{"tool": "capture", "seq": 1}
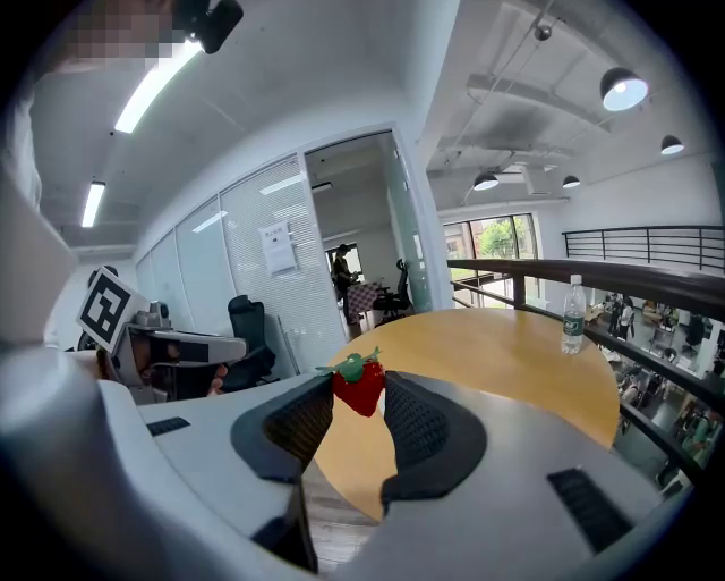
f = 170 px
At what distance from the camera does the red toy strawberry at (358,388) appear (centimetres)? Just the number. 10
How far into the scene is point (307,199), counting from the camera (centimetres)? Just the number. 143
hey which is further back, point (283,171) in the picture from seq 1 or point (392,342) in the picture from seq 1 point (283,171) in the picture from seq 1
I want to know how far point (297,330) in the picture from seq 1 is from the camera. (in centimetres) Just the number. 164
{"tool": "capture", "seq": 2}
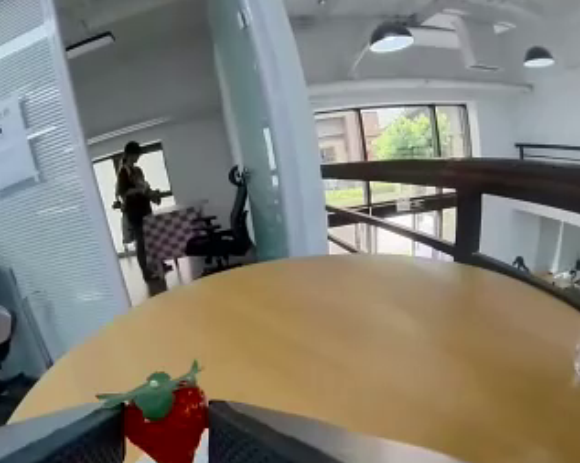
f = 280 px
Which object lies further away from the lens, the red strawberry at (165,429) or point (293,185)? point (293,185)
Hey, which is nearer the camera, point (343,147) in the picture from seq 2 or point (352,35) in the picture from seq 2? point (352,35) in the picture from seq 2
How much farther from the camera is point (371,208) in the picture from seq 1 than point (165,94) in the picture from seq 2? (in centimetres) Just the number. 53
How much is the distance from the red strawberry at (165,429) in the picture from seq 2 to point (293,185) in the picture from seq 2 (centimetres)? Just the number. 127
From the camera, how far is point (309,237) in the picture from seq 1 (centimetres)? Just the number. 149
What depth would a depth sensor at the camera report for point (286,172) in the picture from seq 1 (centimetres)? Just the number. 141
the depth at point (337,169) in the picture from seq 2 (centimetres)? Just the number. 140
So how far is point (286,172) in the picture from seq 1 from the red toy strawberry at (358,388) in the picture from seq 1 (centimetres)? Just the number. 191
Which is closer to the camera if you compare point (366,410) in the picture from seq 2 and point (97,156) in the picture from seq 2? point (366,410) in the picture from seq 2
